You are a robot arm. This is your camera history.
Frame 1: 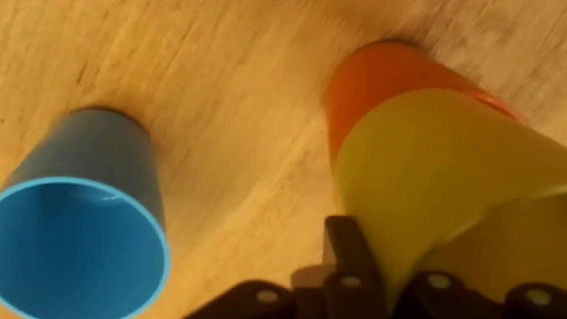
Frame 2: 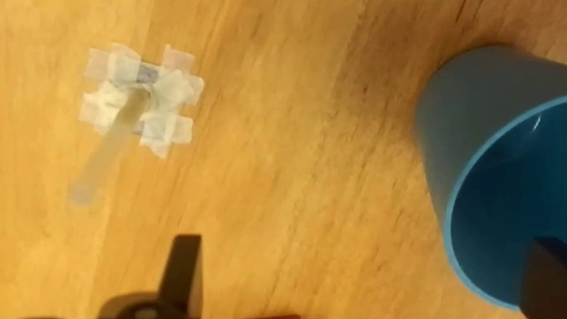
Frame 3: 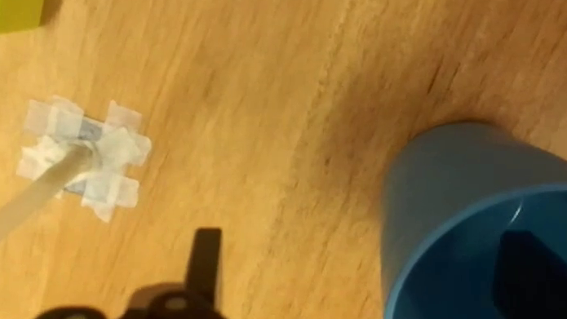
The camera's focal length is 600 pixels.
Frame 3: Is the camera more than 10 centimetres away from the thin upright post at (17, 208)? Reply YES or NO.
YES
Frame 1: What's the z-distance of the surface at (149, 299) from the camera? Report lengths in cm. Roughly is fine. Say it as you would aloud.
twenty-four centimetres
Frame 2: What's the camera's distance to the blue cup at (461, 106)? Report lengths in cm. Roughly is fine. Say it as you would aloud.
twenty centimetres
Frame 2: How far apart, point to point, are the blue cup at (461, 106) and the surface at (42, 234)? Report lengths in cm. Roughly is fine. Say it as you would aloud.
nineteen centimetres
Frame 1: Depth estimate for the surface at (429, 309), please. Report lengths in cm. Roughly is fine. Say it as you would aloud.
twelve centimetres
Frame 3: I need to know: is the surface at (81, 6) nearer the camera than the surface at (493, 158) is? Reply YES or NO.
NO
